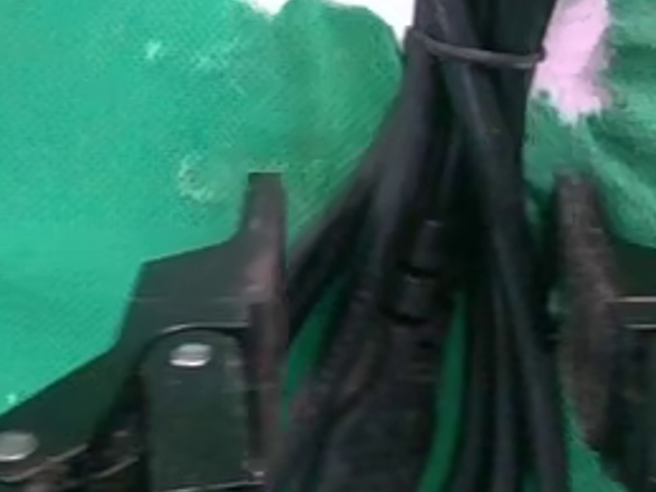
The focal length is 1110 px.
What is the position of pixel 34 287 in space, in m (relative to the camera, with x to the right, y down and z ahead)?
(-0.043, 0.006, 0.161)

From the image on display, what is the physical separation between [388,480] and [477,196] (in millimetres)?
43

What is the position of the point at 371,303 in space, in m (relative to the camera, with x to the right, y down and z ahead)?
(0.006, 0.007, 0.148)

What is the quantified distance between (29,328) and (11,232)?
0.014 metres

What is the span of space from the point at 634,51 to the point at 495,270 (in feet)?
0.106

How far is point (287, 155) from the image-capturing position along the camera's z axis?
147 mm

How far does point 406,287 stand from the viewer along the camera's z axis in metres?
0.145

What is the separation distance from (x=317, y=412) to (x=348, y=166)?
35 mm

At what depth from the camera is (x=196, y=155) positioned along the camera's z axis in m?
0.150

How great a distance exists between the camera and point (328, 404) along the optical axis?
0.153 metres

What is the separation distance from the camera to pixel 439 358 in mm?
150

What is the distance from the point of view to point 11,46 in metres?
0.153

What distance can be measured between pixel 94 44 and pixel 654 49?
7.4 cm

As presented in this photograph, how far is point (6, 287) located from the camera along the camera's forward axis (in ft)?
0.533

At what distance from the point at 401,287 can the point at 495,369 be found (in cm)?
1.7

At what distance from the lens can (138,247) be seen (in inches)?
6.12

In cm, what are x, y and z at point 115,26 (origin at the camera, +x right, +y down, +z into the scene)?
(-2.9, -3.0, 14.9)

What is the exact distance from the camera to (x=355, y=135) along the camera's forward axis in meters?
0.145
